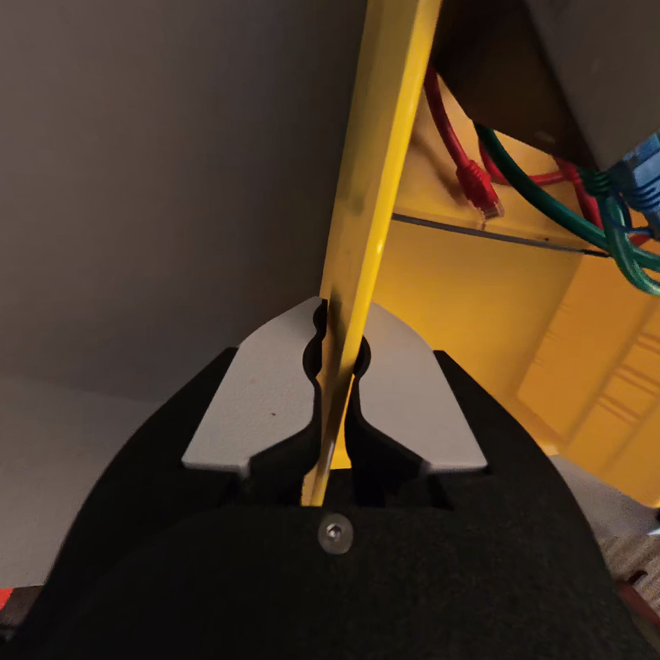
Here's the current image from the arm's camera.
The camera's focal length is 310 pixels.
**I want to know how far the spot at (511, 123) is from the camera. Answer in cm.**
8.4 cm.

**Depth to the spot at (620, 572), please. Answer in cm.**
245.8 cm.

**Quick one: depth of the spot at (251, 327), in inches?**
7.5 in.

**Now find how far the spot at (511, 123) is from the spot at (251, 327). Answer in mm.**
157 mm.

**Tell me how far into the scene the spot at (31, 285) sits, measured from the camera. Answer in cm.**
15.6 cm.

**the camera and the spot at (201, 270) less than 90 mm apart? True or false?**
False.

